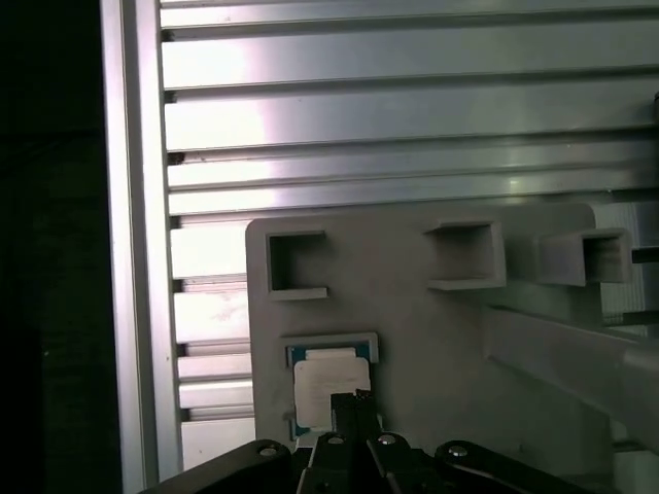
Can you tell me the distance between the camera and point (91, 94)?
1070 mm

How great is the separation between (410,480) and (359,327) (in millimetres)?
157

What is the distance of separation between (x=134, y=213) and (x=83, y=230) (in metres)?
0.969

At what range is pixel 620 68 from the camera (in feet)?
0.867

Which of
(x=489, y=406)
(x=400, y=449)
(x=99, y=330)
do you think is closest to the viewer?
(x=400, y=449)

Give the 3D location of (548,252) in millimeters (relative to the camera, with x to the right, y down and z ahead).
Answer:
(130, 1, 239)

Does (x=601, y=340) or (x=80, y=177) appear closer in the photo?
(x=601, y=340)

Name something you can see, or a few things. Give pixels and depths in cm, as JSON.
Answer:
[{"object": "cpu", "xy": [324, 373], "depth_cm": 23.2}]

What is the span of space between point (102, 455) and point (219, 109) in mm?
1137

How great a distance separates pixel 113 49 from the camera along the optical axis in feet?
0.842

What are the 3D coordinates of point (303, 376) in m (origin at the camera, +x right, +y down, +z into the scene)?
(-0.014, 0.071, 0.231)

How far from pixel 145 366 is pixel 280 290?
0.338 ft

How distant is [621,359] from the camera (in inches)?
5.01

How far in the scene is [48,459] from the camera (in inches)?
41.36

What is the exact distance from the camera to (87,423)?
3.461ft

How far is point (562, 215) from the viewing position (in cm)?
25.4

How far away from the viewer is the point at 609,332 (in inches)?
5.76

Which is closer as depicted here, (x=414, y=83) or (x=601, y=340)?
(x=601, y=340)
